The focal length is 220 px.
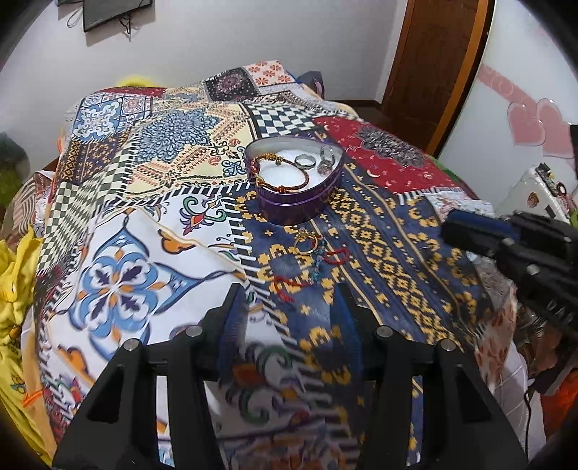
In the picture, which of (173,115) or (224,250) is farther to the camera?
(173,115)

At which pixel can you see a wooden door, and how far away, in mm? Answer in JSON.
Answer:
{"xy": [434, 72], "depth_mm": 1110}

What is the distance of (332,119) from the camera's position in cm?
31.4

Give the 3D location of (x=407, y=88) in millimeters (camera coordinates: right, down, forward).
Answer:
(1029, -1264, 1428)

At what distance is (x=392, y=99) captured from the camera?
1.64 meters

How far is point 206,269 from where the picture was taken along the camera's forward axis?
143mm

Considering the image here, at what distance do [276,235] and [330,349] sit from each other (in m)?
0.10

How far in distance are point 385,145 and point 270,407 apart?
31.9cm

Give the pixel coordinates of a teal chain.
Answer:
[317, 266]

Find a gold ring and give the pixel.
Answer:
(307,242)

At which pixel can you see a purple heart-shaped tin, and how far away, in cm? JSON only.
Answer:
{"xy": [289, 202], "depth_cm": 17.2}

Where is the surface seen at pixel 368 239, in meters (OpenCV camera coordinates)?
(0.066, 0.005, 0.178)

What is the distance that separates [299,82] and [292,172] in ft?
1.89

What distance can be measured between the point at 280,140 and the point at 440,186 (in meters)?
0.21

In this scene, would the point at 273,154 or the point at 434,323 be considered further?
the point at 273,154

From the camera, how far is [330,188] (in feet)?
0.62

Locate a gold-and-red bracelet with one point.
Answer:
(282, 176)

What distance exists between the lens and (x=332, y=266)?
0.16 metres

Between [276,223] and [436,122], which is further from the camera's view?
[436,122]

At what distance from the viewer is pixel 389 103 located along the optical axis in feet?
5.54

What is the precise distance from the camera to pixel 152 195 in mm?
193

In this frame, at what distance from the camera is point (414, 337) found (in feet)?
0.40
